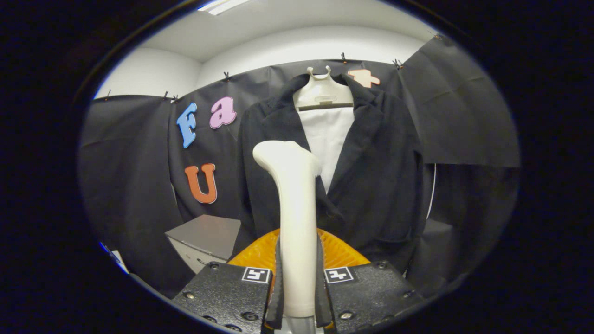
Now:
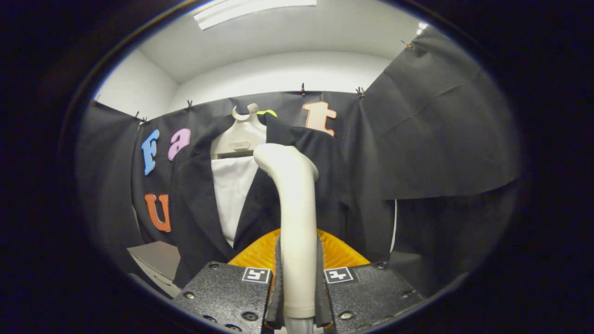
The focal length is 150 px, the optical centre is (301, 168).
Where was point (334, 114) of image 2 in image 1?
[377, 81]
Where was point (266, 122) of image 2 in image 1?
[344, 80]
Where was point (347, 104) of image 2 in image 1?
[387, 73]
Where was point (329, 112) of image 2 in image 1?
[373, 79]
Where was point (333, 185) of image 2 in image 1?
[409, 136]
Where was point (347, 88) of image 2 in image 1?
[385, 59]
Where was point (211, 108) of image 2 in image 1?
[253, 76]
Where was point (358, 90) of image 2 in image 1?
[395, 62]
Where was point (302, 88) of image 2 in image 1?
[343, 57]
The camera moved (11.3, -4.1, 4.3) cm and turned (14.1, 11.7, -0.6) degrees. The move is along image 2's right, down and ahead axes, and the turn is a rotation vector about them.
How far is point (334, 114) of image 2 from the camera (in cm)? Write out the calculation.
Match in image 1: (377, 81)
Lens distortion: too large to triangulate
Depth by eye ~ 79.6 cm
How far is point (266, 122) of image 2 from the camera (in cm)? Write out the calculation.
Match in image 1: (344, 80)
Lens distortion: too large to triangulate
Depth by eye ~ 29.8 cm
